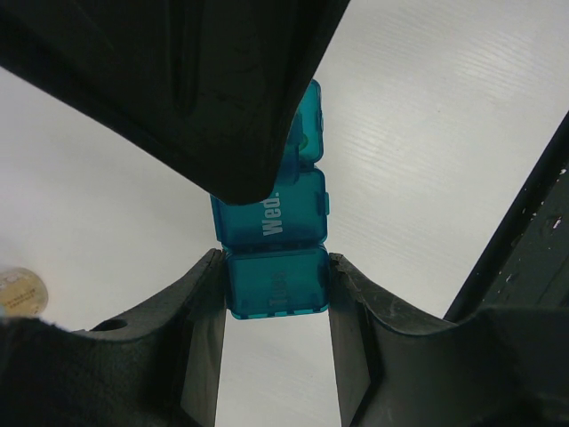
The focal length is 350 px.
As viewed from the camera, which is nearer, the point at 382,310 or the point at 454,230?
the point at 382,310

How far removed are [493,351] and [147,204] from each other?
0.969 feet

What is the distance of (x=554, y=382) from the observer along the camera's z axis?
0.03 meters

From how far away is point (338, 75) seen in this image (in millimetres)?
260

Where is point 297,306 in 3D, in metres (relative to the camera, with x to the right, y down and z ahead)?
(0.005, 0.035, 0.133)

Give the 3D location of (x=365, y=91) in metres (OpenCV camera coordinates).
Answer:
(0.060, -0.093, 0.260)

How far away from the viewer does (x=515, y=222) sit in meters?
0.27

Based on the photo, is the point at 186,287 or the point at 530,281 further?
the point at 530,281

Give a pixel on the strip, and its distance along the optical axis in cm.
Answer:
(274, 213), 12.1 cm

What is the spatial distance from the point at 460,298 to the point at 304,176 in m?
0.24

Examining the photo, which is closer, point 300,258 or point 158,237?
point 300,258

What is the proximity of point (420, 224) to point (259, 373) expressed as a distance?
0.20 metres

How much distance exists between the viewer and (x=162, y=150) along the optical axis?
2.60 inches

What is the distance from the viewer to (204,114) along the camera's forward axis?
0.211 feet

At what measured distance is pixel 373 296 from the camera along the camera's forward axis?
0.09 metres

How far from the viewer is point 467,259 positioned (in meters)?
0.28

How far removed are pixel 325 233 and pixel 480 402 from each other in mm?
86

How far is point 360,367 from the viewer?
84 mm
